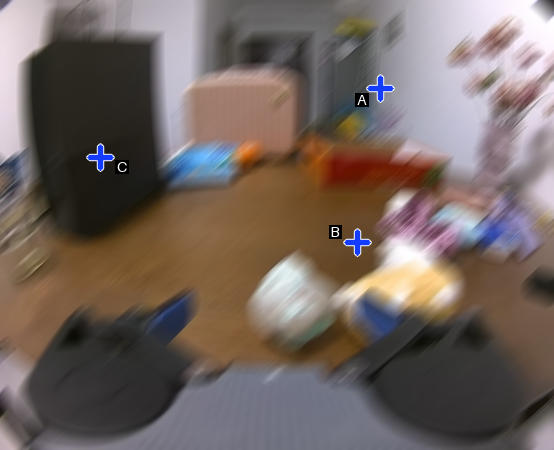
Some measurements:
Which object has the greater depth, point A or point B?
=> point A
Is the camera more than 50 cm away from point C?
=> No
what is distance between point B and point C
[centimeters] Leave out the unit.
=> 40.7
